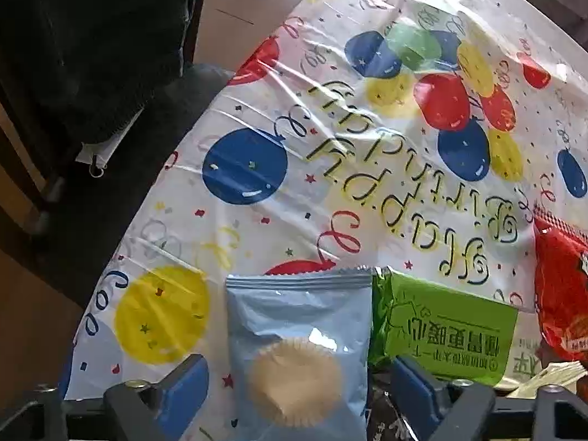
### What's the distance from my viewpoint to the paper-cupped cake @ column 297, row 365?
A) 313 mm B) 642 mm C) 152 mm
C) 152 mm

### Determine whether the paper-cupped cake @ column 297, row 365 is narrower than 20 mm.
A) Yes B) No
B) No

